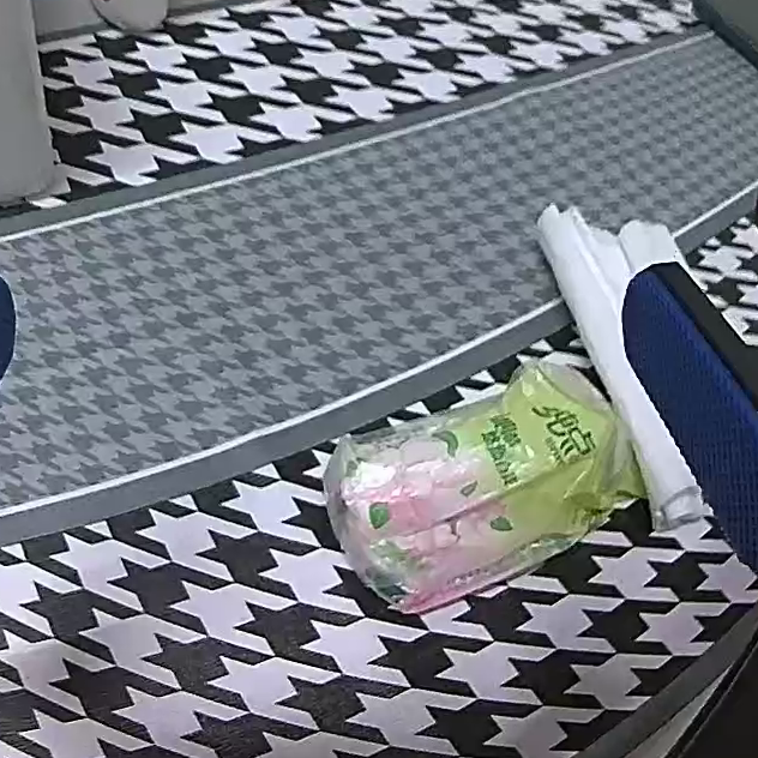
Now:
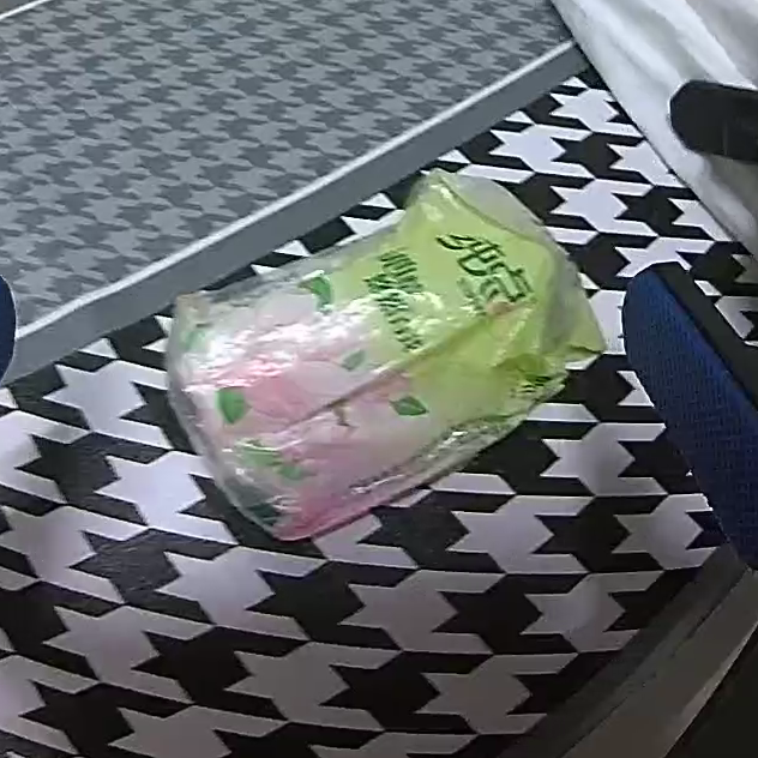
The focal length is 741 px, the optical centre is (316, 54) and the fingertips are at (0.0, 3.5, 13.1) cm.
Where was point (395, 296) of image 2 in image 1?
[501, 446]
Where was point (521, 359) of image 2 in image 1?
[583, 495]
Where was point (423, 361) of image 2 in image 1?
[516, 492]
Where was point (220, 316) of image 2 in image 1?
[371, 453]
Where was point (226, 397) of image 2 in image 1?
[375, 510]
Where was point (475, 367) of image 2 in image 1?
[551, 499]
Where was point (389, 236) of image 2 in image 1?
[494, 404]
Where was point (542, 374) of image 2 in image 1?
[597, 508]
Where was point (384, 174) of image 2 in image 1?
[489, 356]
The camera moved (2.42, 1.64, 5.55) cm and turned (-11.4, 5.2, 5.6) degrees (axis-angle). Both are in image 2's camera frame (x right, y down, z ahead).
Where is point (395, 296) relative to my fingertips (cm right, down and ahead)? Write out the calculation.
Match in image 1: (501, 446)
Lens distortion: too large to triangulate
Depth ≈ 12.6 cm
Right of the camera ≈ 1.4 cm
Down from the camera ≈ 4.3 cm
Offset = (right, down, depth) - fingertips = (1.4, 4.3, 12.6) - (0.0, 3.5, 13.1) = (1.4, 0.8, -0.5) cm
Is that point where the fingertips would close? yes
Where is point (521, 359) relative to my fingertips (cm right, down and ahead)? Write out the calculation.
Match in image 1: (583, 495)
Lens distortion: too large to triangulate
Depth ≈ 12.4 cm
Right of the camera ≈ 3.7 cm
Down from the camera ≈ 5.6 cm
Offset = (right, down, depth) - fingertips = (3.7, 5.6, 12.4) - (0.0, 3.5, 13.1) = (3.7, 2.1, -0.7) cm
Is that point where the fingertips would close? no
